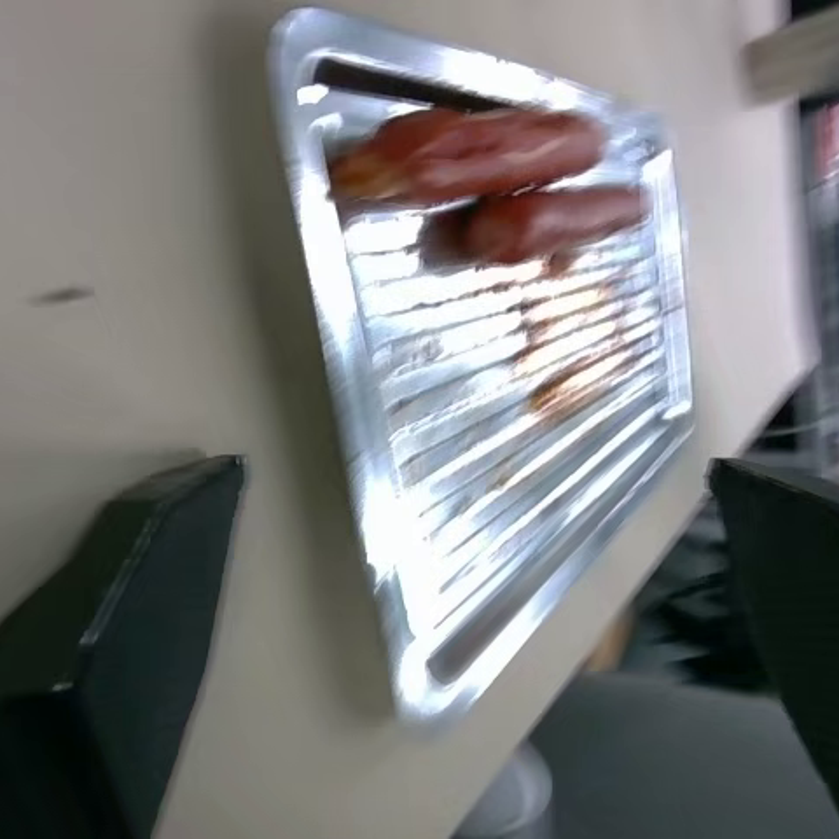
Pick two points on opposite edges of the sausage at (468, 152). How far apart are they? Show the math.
True size ≈ 1.5 cm
Endpoints: (468, 114), (468, 196)
Size in the image = 196 - 114 = 82 px
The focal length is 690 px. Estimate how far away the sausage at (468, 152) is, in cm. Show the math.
Depth = focal length · true size / size in the image = 690 · 1.5 / 82 = 12.6 cm
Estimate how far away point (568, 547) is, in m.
0.205
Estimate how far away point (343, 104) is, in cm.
12.7
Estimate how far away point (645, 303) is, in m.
0.276
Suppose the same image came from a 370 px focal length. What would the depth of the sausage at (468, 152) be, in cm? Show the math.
Depth = focal length · true size / size in the image = 370 · 1.5 / 82 = 6.8 cm
